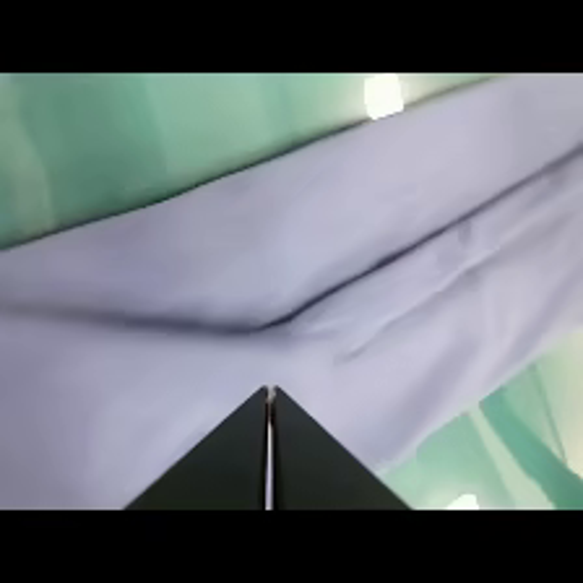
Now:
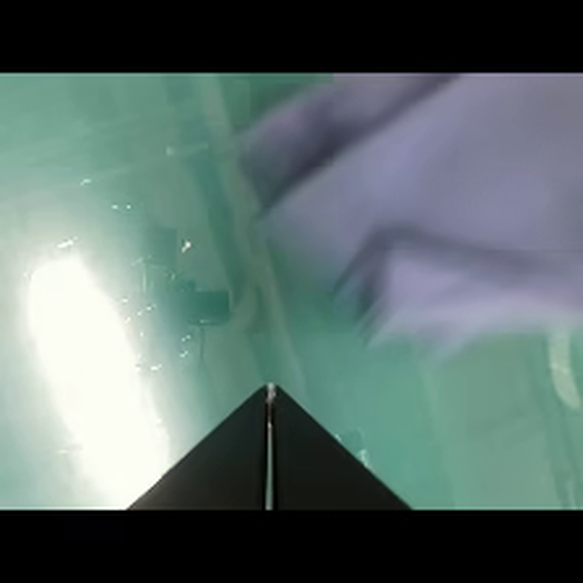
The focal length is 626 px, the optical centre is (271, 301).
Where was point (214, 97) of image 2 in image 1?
out of view
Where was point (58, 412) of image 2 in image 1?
out of view
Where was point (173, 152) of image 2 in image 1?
out of view
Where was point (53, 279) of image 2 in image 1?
out of view
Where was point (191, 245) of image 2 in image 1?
out of view
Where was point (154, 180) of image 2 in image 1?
out of view
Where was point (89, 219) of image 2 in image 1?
out of view
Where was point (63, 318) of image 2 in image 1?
out of view
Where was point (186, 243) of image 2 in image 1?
out of view
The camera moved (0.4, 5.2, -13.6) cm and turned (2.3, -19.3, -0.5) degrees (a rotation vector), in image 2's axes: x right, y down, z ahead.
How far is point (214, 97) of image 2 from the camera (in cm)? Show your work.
Same point in image 1: out of view, so can't triangulate
Depth by eye ≈ 39.9 cm
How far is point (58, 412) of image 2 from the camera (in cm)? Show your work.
Same point in image 1: out of view, so can't triangulate
Depth by eye ≈ 41.2 cm
